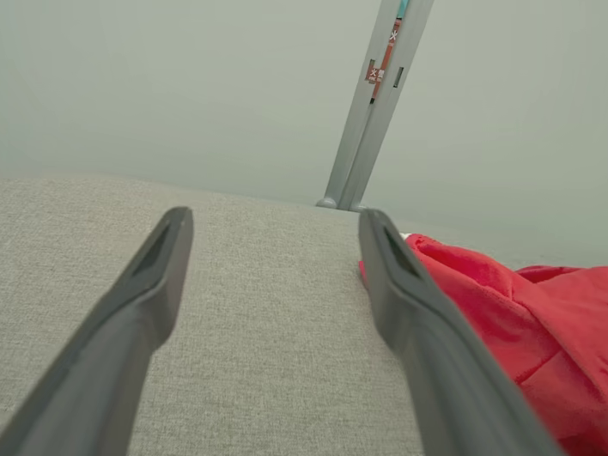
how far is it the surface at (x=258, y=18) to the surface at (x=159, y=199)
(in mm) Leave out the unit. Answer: 376
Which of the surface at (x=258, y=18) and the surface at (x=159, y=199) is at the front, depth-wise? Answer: surface at (x=159, y=199)
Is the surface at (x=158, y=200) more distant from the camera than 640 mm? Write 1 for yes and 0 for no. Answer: 0
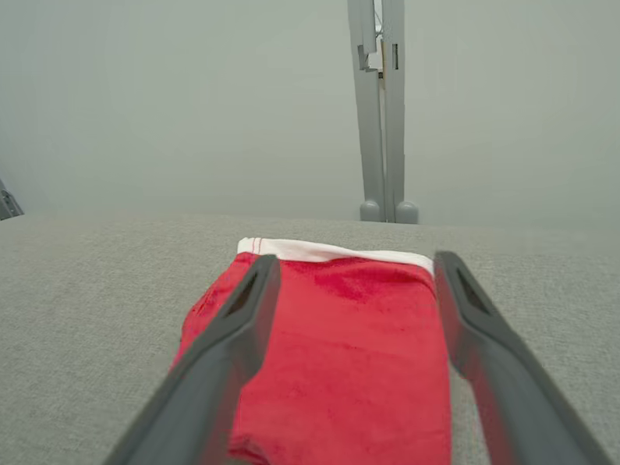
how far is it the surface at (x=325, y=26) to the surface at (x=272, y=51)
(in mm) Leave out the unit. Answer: 98
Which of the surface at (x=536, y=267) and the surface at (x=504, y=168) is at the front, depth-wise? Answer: surface at (x=536, y=267)
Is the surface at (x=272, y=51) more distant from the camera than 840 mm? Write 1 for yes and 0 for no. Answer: 0
